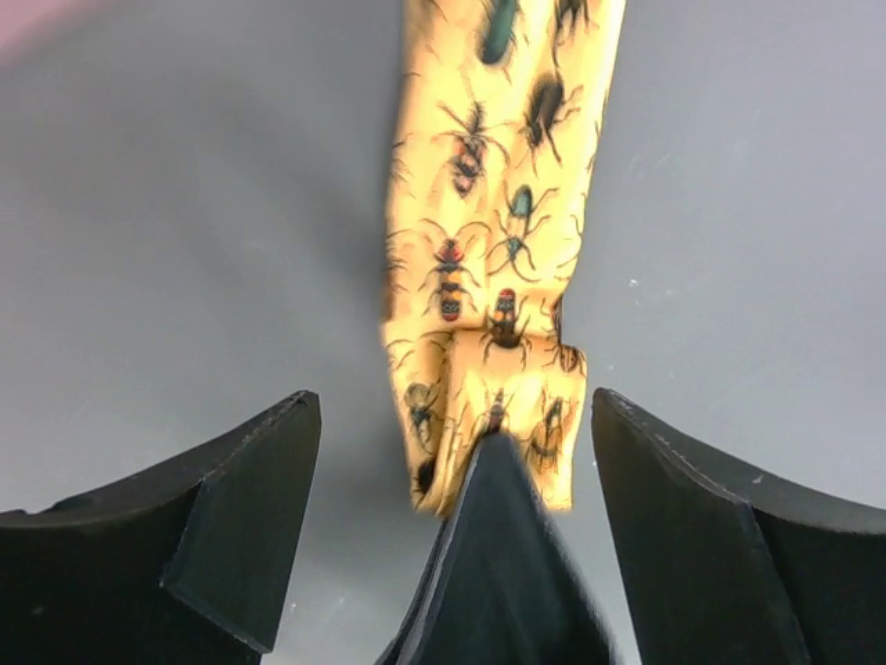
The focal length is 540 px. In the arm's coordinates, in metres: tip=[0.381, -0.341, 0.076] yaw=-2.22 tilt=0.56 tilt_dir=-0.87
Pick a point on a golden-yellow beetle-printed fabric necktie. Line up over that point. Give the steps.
Golden-yellow beetle-printed fabric necktie: pixel (505, 79)
Where the gripper would land: (438, 347)
Error right in the picture ≈ 0.021 m
Error up in the picture ≈ 0.086 m
Picture right, in the arm's axes = (cos(yaw), sin(yaw)) = (cos(-2.22), sin(-2.22)) = (-0.605, -0.797)
Picture up, in the arm's axes = (-sin(yaw), cos(yaw)) = (0.797, -0.605)
Move = error right · picture right + error up · picture up = 0.021 · (-0.605, -0.797) + 0.086 · (0.797, -0.605) = (0.056, -0.069) m
New position = tip + move = (0.381, -0.341) + (0.056, -0.069) = (0.437, -0.410) m
Distance to move = √(0.056² + (-0.069)²) = 0.089 m
Lined up before moving (within 0.02 m)? 0.089 ≥ 0.02, so no
